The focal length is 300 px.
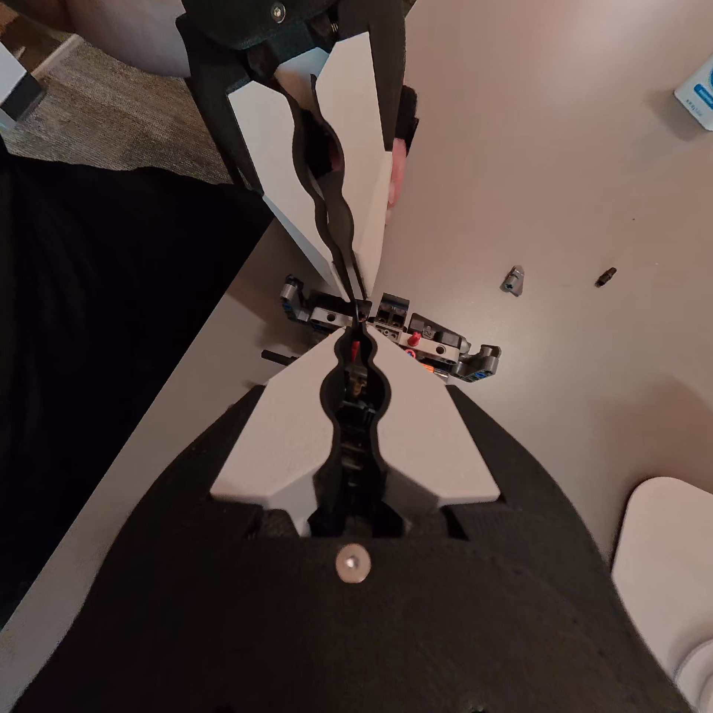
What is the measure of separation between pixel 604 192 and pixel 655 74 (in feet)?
0.48

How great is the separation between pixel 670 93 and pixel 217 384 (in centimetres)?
45.7

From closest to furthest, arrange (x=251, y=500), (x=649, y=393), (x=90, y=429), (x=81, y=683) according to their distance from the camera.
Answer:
(x=81, y=683)
(x=251, y=500)
(x=649, y=393)
(x=90, y=429)

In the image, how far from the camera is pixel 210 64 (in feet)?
0.41

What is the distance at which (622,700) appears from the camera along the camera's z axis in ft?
0.12

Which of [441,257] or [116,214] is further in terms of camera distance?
[116,214]

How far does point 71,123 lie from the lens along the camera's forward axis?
1.12 meters

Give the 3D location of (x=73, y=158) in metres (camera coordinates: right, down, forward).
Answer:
(-1.021, -0.714, 1.080)

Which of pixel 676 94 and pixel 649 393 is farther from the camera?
pixel 676 94

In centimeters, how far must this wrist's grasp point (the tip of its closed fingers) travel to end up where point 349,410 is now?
4.4

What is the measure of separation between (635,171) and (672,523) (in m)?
0.27

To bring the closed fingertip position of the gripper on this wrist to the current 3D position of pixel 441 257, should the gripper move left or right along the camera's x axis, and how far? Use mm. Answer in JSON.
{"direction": "right", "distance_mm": 63}

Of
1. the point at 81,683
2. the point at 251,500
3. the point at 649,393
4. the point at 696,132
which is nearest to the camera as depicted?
the point at 81,683

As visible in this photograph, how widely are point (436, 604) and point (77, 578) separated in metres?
0.23

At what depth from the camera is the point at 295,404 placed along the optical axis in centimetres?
8.7

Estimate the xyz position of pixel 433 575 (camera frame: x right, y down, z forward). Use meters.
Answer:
(0.012, 0.035, 0.048)

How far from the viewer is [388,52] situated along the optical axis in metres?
0.12

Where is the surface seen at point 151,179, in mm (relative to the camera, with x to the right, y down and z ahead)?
(-232, -201, 338)

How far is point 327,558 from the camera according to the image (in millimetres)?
50

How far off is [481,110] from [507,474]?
311 millimetres

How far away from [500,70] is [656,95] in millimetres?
141

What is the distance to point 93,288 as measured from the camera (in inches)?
9.05

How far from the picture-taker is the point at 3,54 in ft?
3.29

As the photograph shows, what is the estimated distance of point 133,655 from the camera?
40mm

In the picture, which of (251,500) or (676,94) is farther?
(676,94)

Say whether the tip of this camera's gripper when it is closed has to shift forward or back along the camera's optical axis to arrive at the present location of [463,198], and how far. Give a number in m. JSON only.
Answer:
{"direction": "forward", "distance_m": 0.084}

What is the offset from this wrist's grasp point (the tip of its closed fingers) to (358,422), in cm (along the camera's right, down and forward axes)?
(0.1, 4.9, 0.3)
